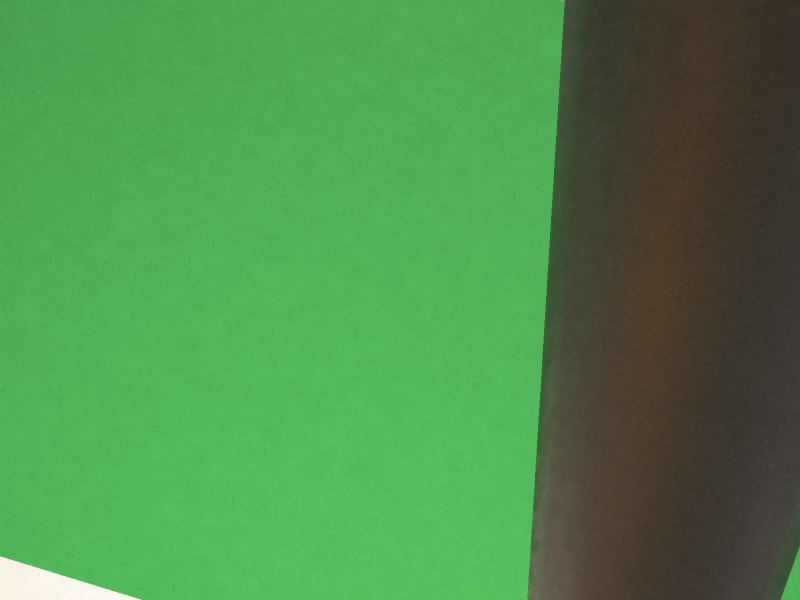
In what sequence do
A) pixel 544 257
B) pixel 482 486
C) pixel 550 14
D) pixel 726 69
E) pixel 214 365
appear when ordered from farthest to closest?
pixel 550 14 > pixel 544 257 > pixel 214 365 > pixel 482 486 > pixel 726 69

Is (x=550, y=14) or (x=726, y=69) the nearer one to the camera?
(x=726, y=69)

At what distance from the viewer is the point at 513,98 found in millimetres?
2613

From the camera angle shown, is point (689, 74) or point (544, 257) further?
point (544, 257)

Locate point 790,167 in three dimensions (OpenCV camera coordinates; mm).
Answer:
(68, -23, 172)

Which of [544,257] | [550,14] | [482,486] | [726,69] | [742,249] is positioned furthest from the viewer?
[550,14]

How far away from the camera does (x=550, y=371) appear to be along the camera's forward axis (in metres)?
0.251

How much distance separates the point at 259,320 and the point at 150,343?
20.9 cm

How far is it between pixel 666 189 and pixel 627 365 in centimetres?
4.7

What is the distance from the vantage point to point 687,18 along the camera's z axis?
0.533 feet

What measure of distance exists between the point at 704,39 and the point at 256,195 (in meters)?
2.060

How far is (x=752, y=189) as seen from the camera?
17.6cm

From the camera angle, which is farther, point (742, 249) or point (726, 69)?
point (742, 249)

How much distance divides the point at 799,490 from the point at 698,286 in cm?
7.6

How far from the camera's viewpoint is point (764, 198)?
17.7 centimetres

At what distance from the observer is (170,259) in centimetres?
199.4

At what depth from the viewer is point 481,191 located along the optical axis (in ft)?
7.502

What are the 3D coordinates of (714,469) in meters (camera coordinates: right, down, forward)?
(0.072, 0.039, 0.225)

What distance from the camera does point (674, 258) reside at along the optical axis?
0.630 feet

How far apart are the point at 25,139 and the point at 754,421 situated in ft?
7.420

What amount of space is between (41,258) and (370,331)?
0.672m

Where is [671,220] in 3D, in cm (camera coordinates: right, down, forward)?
(5.2, -1.5, 18.7)

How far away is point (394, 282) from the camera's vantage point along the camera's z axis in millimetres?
2018
